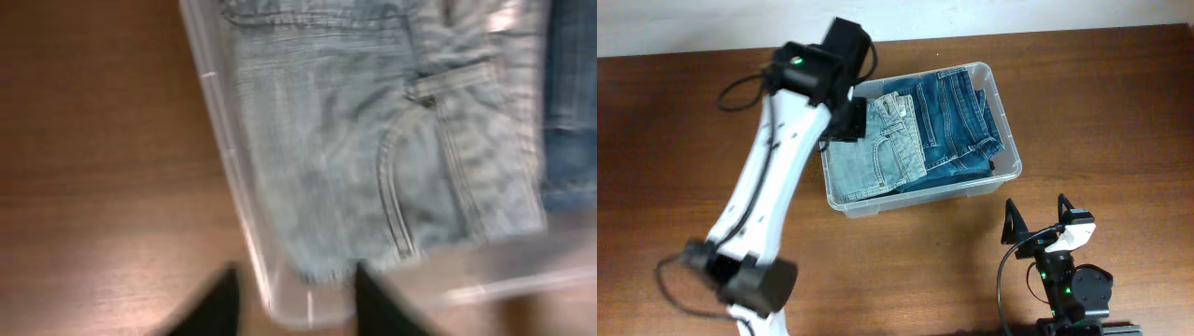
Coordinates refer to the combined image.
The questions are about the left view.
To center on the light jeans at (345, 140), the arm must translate right.
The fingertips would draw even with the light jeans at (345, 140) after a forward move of 12.4 centimetres.
